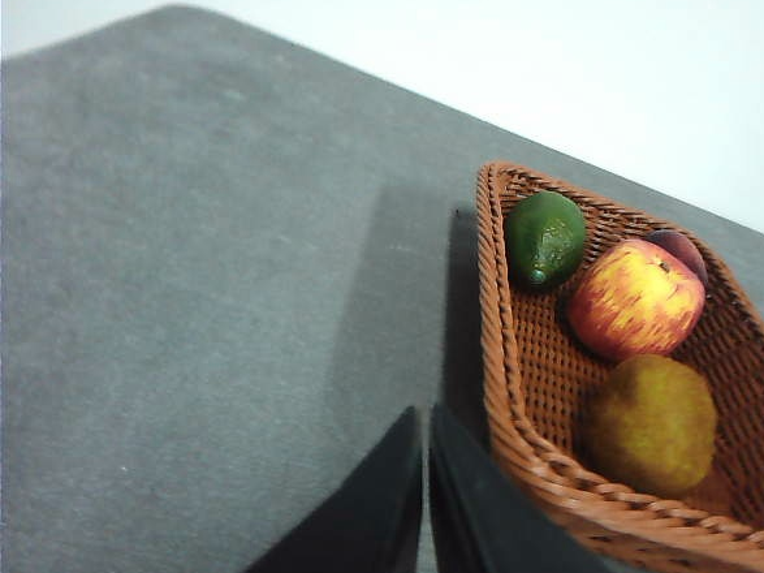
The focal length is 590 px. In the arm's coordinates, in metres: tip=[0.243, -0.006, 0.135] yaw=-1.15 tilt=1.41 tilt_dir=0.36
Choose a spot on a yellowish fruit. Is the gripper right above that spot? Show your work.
Yellowish fruit: pixel (650, 423)
Going straight down, the gripper lands: below the picture
Error right in the picture: about 0.126 m
Error up in the picture: about 0.103 m
Picture right, in the arm's axes = (cos(yaw), sin(yaw)) = (cos(-1.15), sin(-1.15)) = (0.408, -0.913)
Picture up, in the arm's axes = (-sin(yaw), cos(yaw)) = (0.913, 0.408)
Move = error right * picture right + error up * picture up = 0.126 * (0.408, -0.913) + 0.103 * (0.913, 0.408) = (0.145, -0.073) m
Goal = tip + move = (0.243, -0.006) + (0.145, -0.073) = (0.388, -0.079) m
Length of the move = sqrt(0.145^2 + (-0.073)^2) = 0.162 m
Lined up (within 0.02 m)? 0.162 >= 0.02, so no
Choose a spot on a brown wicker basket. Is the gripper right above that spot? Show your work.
Brown wicker basket: pixel (501, 360)
Going straight down, the gripper lands: below the picture
Error right in the picture: about 0.051 m
Error up in the picture: about 0.103 m
Picture right, in the arm's axes = (cos(yaw), sin(yaw)) = (cos(-1.15), sin(-1.15)) = (0.408, -0.913)
Picture up, in the arm's axes = (-sin(yaw), cos(yaw)) = (0.913, 0.408)
Move = error right * picture right + error up * picture up = 0.051 * (0.408, -0.913) + 0.103 * (0.913, 0.408) = (0.115, -0.005) m
Goal = tip + move = (0.243, -0.006) + (0.115, -0.005) = (0.358, -0.011) m
Length of the move = sqrt(0.115^2 + (-0.005)^2) = 0.115 m
Lined up (within 0.02 m)? 0.115 >= 0.02, so no
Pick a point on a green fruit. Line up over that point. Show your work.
Green fruit: pixel (545, 237)
Going straight down, the gripper lands: below the picture
Error right in the picture: about 0.096 m
Error up in the picture: about 0.243 m
Picture right, in the arm's axes = (cos(yaw), sin(yaw)) = (cos(-1.15), sin(-1.15)) = (0.408, -0.913)
Picture up, in the arm's axes = (-sin(yaw), cos(yaw)) = (0.913, 0.408)
Move = error right * picture right + error up * picture up = 0.096 * (0.408, -0.913) + 0.243 * (0.913, 0.408) = (0.261, 0.011) m
Goal = tip + move = (0.243, -0.006) + (0.261, 0.011) = (0.504, 0.005) m
Length of the move = sqrt(0.261^2 + 0.011^2) = 0.261 m
Lined up to begin with (within 0.02 m)? 0.261 >= 0.02, so no
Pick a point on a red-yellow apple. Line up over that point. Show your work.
Red-yellow apple: pixel (637, 300)
Going straight down, the gripper lands: below the picture
Error right in the picture: about 0.140 m
Error up in the picture: about 0.188 m
Picture right, in the arm's axes = (cos(yaw), sin(yaw)) = (cos(-1.15), sin(-1.15)) = (0.408, -0.913)
Picture up, in the arm's axes = (-sin(yaw), cos(yaw)) = (0.913, 0.408)
Move = error right * picture right + error up * picture up = 0.140 * (0.408, -0.913) + 0.188 * (0.913, 0.408) = (0.229, -0.051) m
Goal = tip + move = (0.243, -0.006) + (0.229, -0.051) = (0.472, -0.057) m
Length of the move = sqrt(0.229^2 + (-0.051)^2) = 0.235 m
Lined up to begin with (within 0.02 m)? 0.235 >= 0.02, so no
